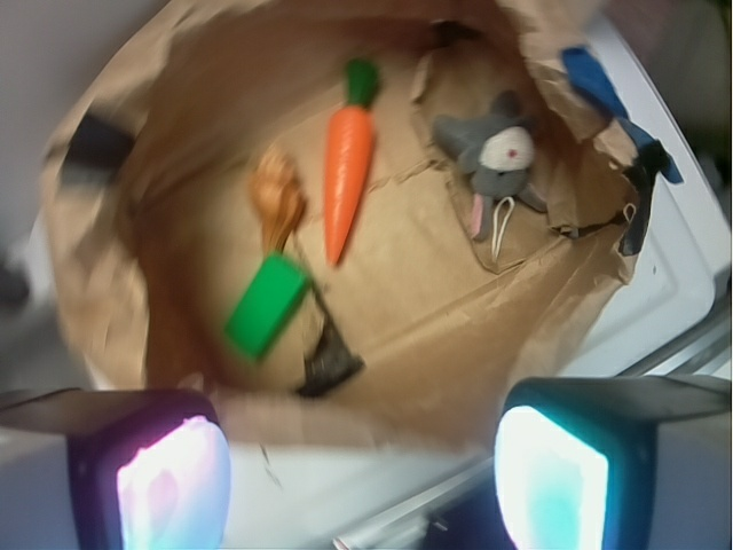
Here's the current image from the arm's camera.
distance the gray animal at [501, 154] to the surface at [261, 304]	162 mm
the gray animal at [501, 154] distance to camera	206 mm
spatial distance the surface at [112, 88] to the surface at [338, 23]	132 mm
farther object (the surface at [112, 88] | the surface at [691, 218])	the surface at [691, 218]
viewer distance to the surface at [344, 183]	230 mm
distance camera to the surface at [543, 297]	211 mm
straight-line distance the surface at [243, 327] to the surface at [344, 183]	107 mm
